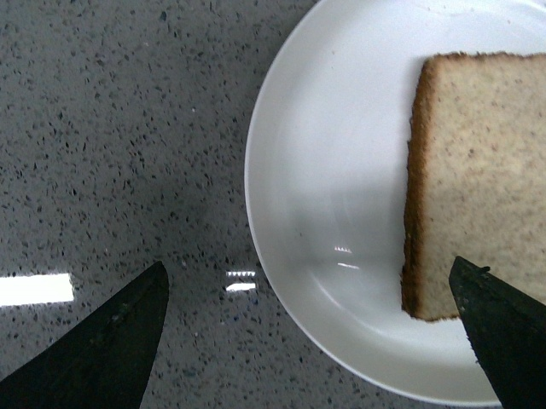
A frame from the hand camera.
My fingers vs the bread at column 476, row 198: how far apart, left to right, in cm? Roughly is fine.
7 centimeters right
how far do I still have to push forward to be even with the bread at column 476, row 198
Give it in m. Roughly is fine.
Approx. 0.04 meters
